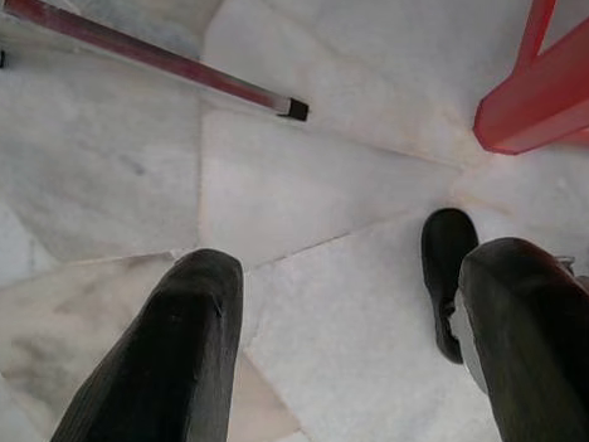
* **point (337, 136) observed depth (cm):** 65.2
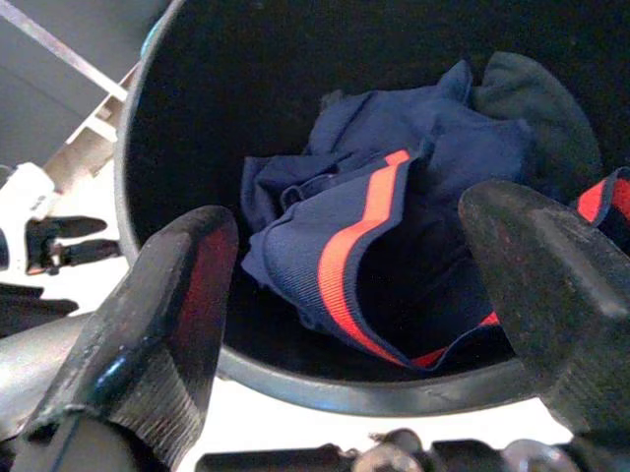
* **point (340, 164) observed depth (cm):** 36.6
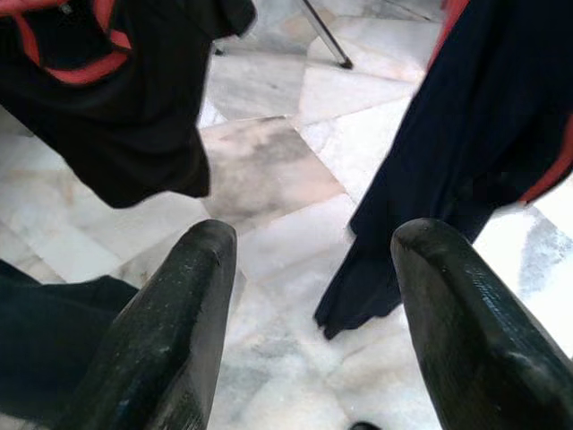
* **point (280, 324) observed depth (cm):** 75.9
